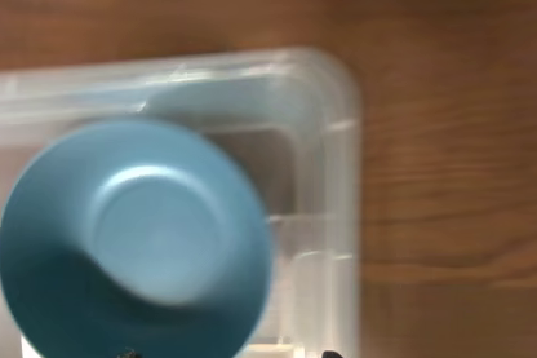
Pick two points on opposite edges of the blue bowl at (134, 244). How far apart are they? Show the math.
True size: about 17.4 cm
Edge pixels: (0, 224), (269, 283)
Size in pixels = sqrt((269 - 0)^2 + (283 - 224)^2) = 275 px
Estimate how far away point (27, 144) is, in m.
0.336
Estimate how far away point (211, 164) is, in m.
0.272
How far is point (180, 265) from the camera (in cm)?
31.1
